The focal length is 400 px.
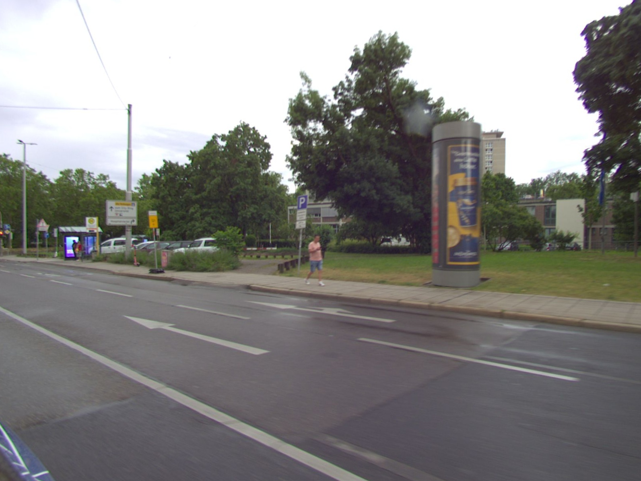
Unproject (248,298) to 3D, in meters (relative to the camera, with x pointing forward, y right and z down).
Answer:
(11.63, -2.08, 1.63)

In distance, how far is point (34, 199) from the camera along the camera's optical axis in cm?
6538

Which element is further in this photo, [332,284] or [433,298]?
[332,284]

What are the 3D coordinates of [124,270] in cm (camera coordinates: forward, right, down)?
(2315, -1124, 166)

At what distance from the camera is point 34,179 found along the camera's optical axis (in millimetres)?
68730

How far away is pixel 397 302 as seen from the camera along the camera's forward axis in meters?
10.0

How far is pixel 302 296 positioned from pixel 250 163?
5043cm

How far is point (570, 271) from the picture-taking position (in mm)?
12484

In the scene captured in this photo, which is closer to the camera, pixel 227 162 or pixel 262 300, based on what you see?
pixel 262 300

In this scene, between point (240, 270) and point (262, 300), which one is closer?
point (262, 300)

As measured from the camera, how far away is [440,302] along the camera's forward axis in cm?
935

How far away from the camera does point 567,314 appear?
7594 mm

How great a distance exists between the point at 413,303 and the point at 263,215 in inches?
1902

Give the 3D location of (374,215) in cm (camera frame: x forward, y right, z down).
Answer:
(2504, 340, -152)

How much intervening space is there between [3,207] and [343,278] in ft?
226

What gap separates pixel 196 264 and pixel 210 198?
38.3m

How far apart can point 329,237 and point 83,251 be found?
24336 millimetres

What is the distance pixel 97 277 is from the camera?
2067 cm

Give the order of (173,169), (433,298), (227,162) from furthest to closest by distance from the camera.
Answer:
1. (173,169)
2. (227,162)
3. (433,298)

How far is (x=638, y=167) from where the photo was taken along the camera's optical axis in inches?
717

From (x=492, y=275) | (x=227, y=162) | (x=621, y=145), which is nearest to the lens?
(x=492, y=275)

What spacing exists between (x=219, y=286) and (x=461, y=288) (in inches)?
333

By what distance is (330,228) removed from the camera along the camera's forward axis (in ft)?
156
